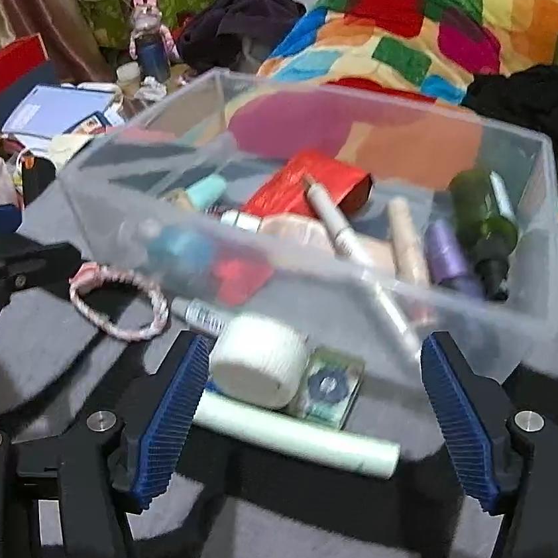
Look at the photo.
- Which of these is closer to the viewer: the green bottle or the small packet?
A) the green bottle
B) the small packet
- B)
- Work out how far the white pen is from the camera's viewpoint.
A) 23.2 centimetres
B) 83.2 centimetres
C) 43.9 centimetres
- A)
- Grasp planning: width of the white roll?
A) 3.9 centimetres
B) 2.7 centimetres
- A)
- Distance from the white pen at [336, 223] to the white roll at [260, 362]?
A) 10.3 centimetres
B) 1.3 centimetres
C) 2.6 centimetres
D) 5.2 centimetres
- A)
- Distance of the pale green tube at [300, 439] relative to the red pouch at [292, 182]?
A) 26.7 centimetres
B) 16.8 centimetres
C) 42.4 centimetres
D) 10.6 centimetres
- B)
